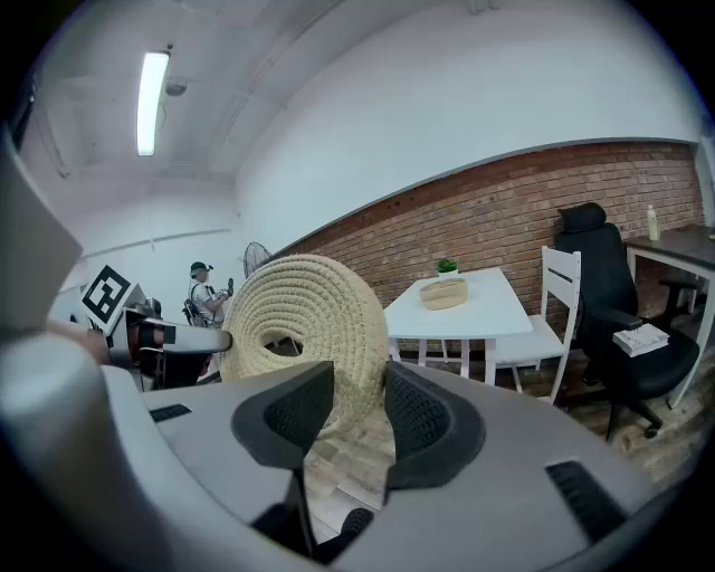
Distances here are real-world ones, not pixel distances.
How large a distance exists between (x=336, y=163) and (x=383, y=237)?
0.776 meters

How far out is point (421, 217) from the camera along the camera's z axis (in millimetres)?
1172

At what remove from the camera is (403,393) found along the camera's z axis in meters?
0.083

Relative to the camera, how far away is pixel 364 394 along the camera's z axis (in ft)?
0.340

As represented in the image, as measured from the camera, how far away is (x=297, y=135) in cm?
143.4

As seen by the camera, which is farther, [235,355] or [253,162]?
[253,162]

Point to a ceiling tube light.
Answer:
[152,102]

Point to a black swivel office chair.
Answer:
(603, 280)

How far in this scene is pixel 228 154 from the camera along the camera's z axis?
1.926 meters

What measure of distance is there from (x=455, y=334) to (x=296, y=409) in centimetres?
51.4

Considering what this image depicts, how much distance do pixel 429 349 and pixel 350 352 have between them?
5.041 ft

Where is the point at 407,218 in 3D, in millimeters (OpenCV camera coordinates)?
(378, -502, 1233)

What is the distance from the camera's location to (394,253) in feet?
4.495

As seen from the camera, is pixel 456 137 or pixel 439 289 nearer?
pixel 439 289

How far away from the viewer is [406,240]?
1290 mm

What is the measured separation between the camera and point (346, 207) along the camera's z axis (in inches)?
53.50

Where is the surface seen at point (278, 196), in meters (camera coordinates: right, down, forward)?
(-0.986, -1.080, 1.847)

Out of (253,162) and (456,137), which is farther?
(253,162)

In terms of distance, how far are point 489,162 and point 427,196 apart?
1.619 ft
